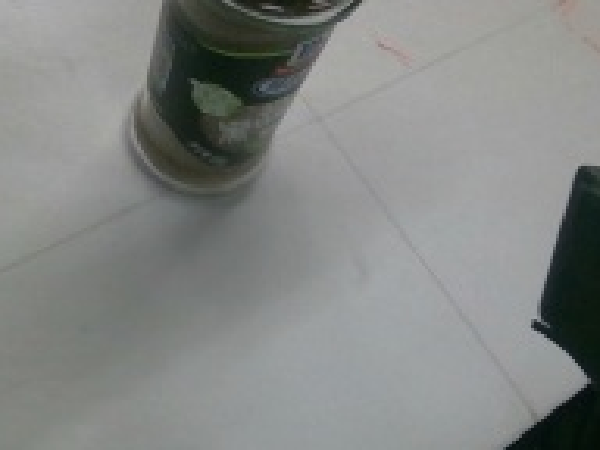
How far away from the viewer does the spot at 273,270 sit? I'd say 19.1 centimeters.
So how far away from us is the spot at 392,389 in this picture? It's roughly 18.8 centimeters from the lens.
In this picture, how far from the camera is the spot at 60,351? About 16.2 centimeters.
From the camera's viewpoint, is the spot at 160,435 closer in than the spot at 342,173? Answer yes or no. yes
